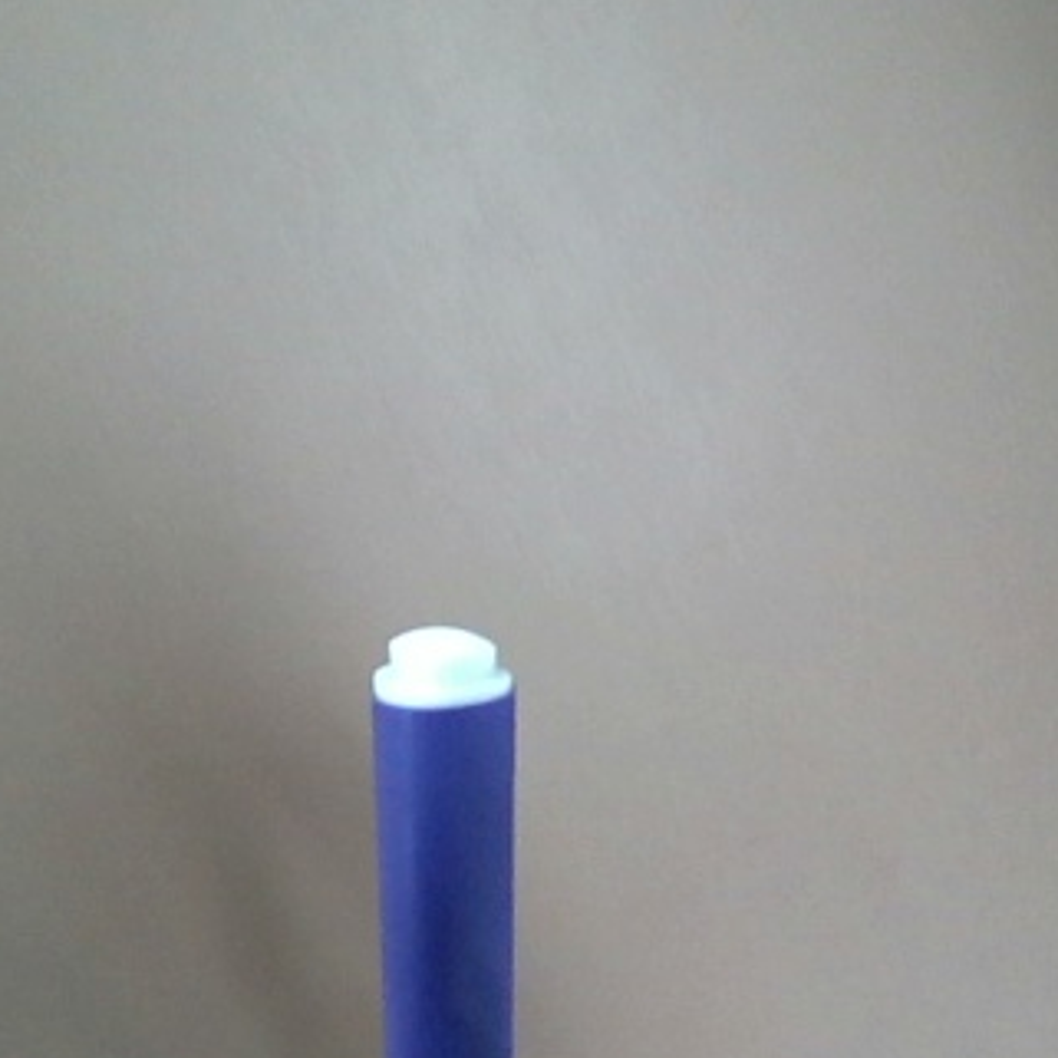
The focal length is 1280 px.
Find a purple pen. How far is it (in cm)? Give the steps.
Position in the image: (440, 697)
Opposite edges: (387, 1048), (512, 1048)
Apparent size = 512 - 387 = 125 px
Actual size: about 1.4 cm
Depth = focal length * actual size / apparent size = 1280 * 1.4 / 125 = 14.3 cm
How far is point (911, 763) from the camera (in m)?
0.412
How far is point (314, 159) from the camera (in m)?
0.363
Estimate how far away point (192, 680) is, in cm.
38.8
